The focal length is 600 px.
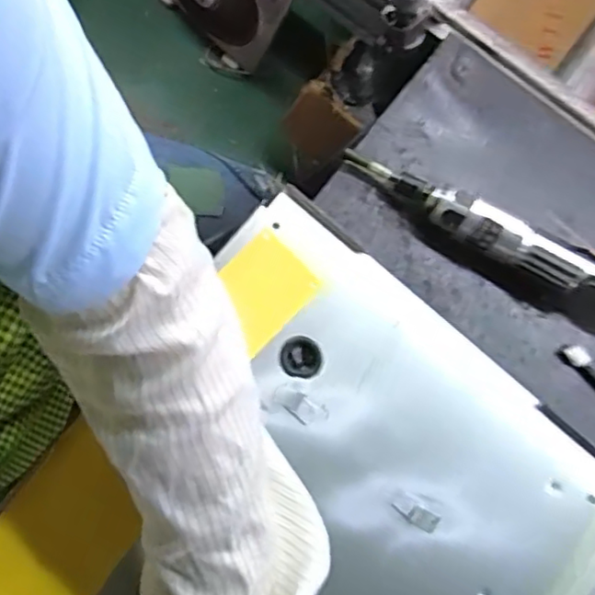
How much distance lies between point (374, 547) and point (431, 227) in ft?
0.794

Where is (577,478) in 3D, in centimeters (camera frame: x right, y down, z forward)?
(18.0, 11.5, 49.6)

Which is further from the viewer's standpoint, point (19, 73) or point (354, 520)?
point (354, 520)

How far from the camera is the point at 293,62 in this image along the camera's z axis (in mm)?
1381

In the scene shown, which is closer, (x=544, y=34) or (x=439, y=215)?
(x=439, y=215)

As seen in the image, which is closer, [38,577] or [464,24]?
[38,577]

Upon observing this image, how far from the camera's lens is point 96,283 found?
251 millimetres

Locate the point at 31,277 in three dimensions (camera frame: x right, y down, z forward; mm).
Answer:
(-112, -8, 240)

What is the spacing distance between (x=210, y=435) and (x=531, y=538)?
0.268m

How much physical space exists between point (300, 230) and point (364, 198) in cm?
8.9

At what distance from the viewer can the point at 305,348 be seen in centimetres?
45.4

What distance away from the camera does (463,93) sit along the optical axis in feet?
1.824

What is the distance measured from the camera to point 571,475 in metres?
0.496

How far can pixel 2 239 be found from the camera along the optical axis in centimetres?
22.5

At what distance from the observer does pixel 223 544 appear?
1.101 feet

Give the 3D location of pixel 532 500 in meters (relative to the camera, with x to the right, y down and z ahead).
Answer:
(0.147, 0.128, 0.483)

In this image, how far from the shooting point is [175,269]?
267 mm

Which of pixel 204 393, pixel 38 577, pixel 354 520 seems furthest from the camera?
pixel 354 520

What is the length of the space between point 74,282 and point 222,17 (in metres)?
1.025

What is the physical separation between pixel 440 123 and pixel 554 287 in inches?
6.20

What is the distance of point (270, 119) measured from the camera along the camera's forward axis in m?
1.265

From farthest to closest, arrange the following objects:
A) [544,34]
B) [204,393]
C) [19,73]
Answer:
[544,34] > [204,393] > [19,73]

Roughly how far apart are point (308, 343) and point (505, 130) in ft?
0.894
